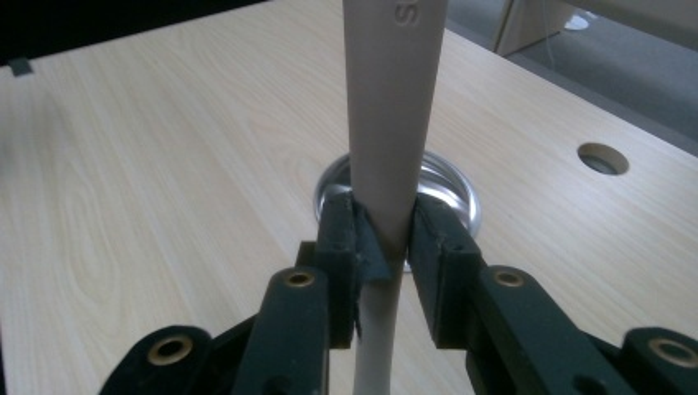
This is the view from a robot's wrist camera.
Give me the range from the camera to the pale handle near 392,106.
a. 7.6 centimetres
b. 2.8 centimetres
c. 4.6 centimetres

a. 7.6 centimetres

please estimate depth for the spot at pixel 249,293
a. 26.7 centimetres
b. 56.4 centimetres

a. 26.7 centimetres

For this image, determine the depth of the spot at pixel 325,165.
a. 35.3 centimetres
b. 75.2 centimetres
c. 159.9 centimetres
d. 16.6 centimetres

a. 35.3 centimetres

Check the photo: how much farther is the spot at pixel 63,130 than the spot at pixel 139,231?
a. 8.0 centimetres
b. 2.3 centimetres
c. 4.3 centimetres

a. 8.0 centimetres

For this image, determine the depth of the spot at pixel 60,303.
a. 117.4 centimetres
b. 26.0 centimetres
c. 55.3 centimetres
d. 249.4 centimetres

b. 26.0 centimetres

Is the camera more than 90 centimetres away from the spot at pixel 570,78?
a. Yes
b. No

a. Yes

